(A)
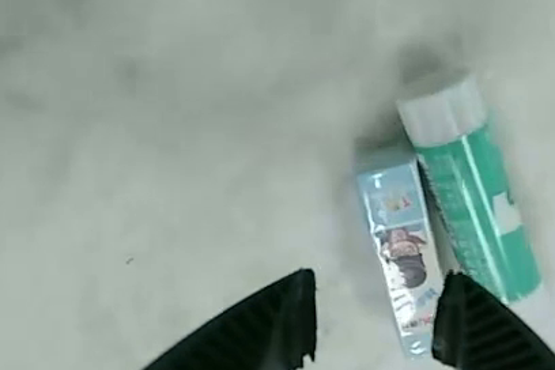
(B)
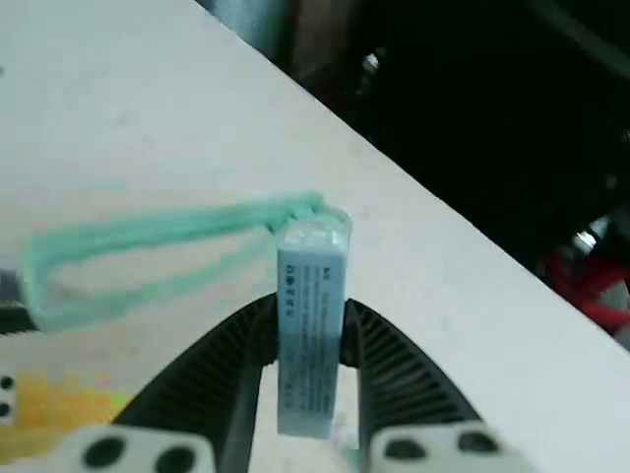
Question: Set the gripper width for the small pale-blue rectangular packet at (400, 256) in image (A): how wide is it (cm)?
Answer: 1.6 cm

